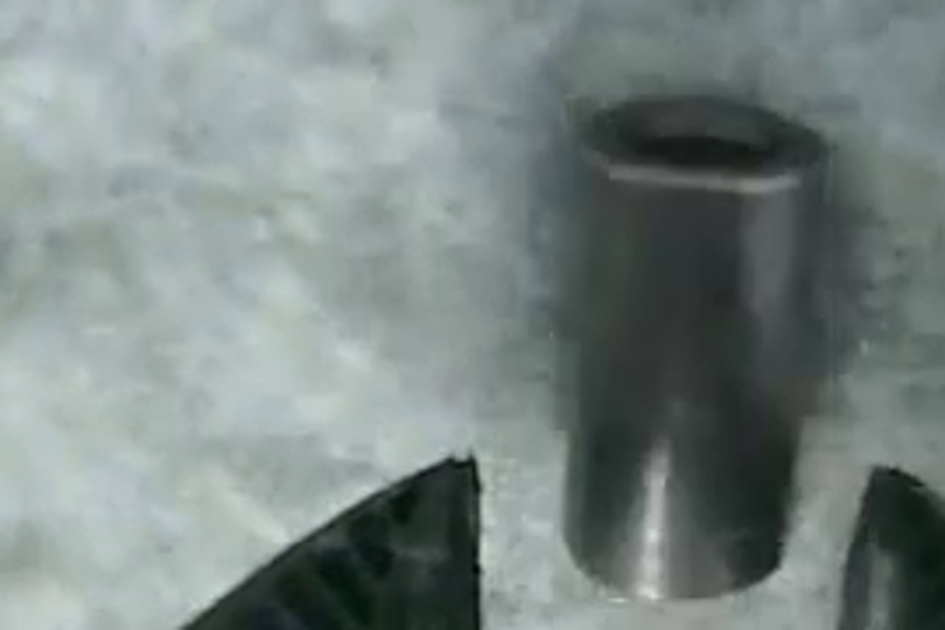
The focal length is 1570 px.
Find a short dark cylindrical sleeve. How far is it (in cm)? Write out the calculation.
Pixel: (701, 351)
Edges: (691, 597), (704, 100)
Apparent size = sqrt((704 - 691)^2 + (597 - 100)^2) = 497 px
Physical size ≈ 3.7 cm
Distance from the camera = focal length * physical size / apparent size = 1570 * 3.7 / 497 = 11.7 cm
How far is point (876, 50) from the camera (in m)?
0.117
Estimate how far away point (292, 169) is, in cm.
12.3
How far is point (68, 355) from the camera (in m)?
0.130
